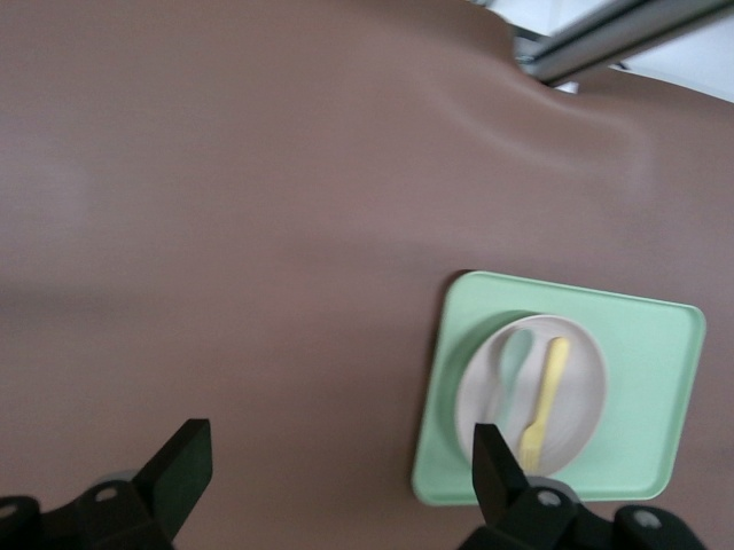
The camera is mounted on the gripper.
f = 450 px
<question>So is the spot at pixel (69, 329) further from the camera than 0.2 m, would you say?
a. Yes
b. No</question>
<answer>a</answer>
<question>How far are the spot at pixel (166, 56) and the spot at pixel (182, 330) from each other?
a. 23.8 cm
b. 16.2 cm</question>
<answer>a</answer>
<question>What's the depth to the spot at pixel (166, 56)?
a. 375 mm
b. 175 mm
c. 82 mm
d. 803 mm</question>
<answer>a</answer>
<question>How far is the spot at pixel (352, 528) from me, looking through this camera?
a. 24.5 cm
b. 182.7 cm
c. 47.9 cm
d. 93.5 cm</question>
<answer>c</answer>
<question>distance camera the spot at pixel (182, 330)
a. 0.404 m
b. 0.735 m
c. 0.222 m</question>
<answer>a</answer>
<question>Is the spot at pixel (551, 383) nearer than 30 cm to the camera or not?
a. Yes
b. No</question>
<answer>b</answer>
